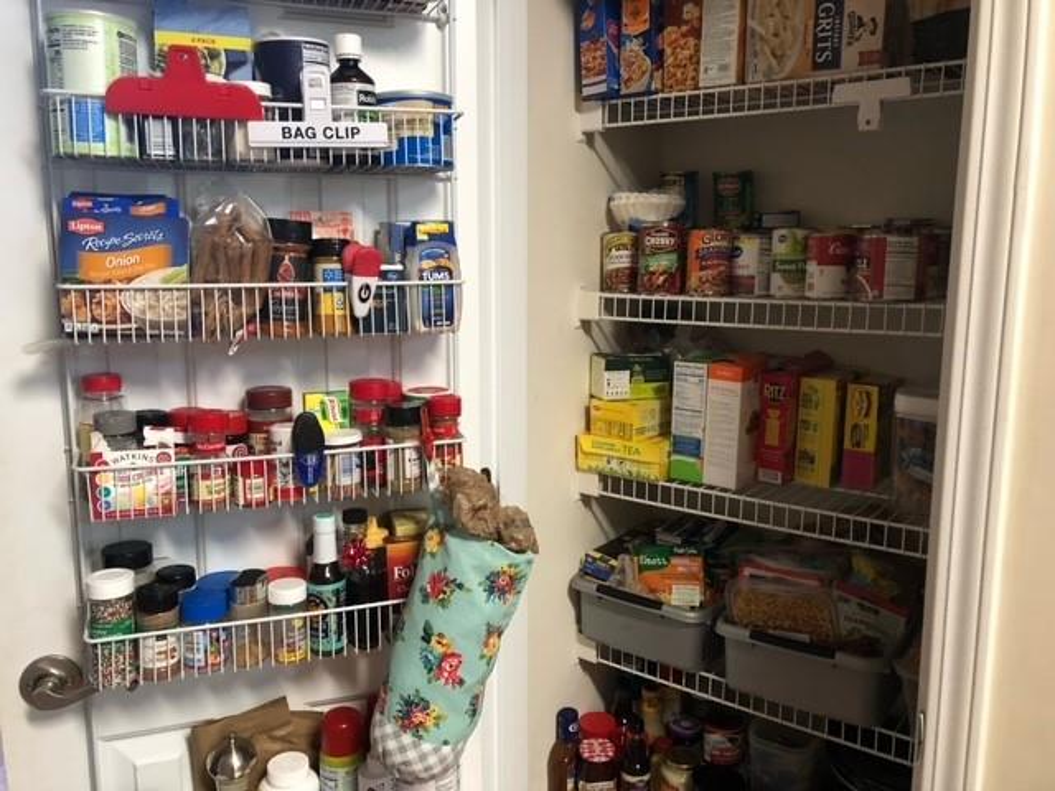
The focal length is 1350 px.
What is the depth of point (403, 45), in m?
1.718
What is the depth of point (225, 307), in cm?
157.0
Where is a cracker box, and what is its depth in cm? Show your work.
Pixel: (732, 421)
Opposite edges: (726, 488), (739, 355)
Size in the image = sqrt((739 - 726)^2 + (488 - 355)^2) = 134 px
Real size: about 18.8 cm
Distance from the camera = focal length * real size / size in the image = 1350 * 18.8 / 134 = 189.4 cm
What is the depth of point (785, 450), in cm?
188.4
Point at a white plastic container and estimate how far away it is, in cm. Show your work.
Pixel: (914, 450)
Opposite edges: (912, 516), (915, 389)
Size in the image = sqrt((915 - 912)^2 + (516 - 389)^2) = 127 px
Real size: about 16.1 cm
Distance from the camera = focal length * real size / size in the image = 1350 * 16.1 / 127 = 171.1 cm
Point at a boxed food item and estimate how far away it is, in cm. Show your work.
Pixel: (122, 261)
Opposite edges: (112, 195), (132, 328)
Size in the image = sqrt((132 - 112)^2 + (328 - 195)^2) = 134 px
Real size: about 15.4 cm
Distance from the camera = focal length * real size / size in the image = 1350 * 15.4 / 134 = 155.1 cm
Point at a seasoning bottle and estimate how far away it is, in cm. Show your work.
Pixel: (325, 590)
Opposite edges: (325, 514), (327, 655)
Size in the image = sqrt((327 - 325)^2 + (655 - 514)^2) = 141 px
Real size: about 17.4 cm
Distance from the camera = focal length * real size / size in the image = 1350 * 17.4 / 141 = 166.6 cm
